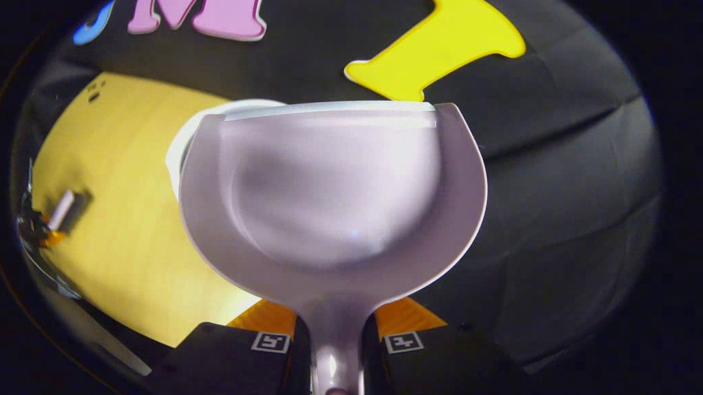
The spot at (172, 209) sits 32 centimeters from the camera.
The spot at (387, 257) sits 15 centimeters from the camera.
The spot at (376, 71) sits 33 centimeters from the camera.
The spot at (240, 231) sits 15 centimeters from the camera.
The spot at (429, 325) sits 8 centimeters from the camera.
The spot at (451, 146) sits 15 centimeters from the camera.
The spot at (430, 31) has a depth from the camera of 23 centimeters.
